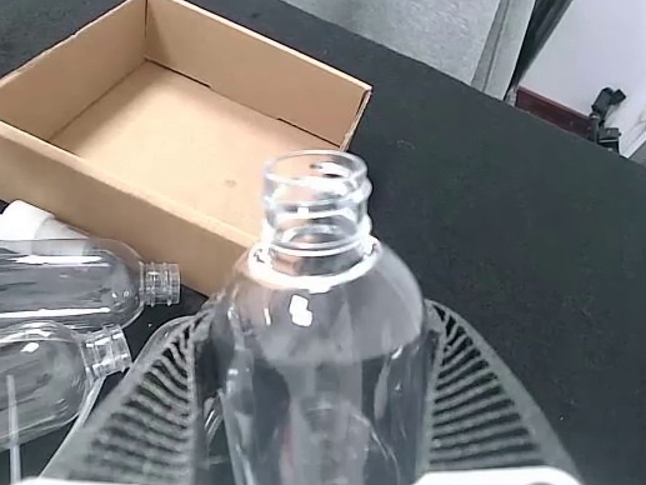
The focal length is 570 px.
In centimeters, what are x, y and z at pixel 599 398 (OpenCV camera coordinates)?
(14.1, 7.9, 29.2)

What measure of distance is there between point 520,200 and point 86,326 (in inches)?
10.53

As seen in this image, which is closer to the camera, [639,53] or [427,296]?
[427,296]

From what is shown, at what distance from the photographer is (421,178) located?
0.36 m

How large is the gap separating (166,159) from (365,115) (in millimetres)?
138

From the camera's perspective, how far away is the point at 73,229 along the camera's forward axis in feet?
0.89

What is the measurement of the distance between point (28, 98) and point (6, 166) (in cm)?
4.6

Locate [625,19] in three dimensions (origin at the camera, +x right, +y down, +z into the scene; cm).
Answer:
(80.6, -59.5, 148.5)

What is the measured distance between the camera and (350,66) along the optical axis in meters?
0.42

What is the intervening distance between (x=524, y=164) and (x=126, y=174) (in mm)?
261

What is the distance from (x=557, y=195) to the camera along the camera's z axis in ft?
1.25

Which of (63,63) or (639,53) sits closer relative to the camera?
(63,63)

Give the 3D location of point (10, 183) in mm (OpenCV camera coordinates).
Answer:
(-149, -29, 274)

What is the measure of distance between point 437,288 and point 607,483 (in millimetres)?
119

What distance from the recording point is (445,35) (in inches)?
25.53

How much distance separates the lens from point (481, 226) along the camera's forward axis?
34.6 centimetres

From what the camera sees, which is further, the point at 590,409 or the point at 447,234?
the point at 447,234

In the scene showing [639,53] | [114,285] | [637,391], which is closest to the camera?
[114,285]

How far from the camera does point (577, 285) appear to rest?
1.097 ft

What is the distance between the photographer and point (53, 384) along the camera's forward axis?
237 millimetres

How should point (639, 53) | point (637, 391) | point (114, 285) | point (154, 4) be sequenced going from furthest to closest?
point (639, 53), point (154, 4), point (637, 391), point (114, 285)

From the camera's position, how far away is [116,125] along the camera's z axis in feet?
1.09

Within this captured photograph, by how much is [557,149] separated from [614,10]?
135.7cm
